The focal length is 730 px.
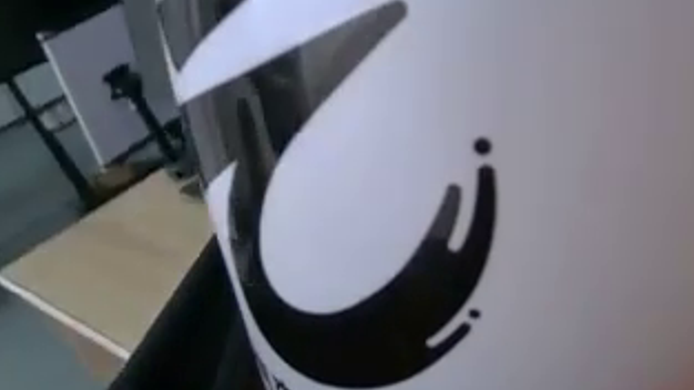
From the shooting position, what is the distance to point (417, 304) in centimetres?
6.5

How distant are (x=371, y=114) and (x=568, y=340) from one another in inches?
1.05

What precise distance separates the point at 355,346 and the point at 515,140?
26 mm

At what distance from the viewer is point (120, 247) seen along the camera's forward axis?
90.8cm

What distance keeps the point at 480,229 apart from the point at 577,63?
0.052 ft

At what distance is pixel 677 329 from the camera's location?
0.064 m

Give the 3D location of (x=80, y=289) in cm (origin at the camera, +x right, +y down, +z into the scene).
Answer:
(-28.9, 10.4, 83.1)

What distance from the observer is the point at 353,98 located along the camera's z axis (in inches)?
2.34

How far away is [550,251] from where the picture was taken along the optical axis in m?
0.060

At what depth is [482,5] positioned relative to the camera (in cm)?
5.3

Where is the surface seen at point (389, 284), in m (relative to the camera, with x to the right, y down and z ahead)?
(0.004, 0.008, 0.065)

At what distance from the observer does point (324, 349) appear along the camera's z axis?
72 millimetres

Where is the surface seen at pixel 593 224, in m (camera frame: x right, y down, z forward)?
(0.020, 0.003, 0.059)

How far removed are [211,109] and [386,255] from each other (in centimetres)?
2.1

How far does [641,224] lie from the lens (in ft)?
0.192

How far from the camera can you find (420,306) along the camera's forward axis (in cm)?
6.5
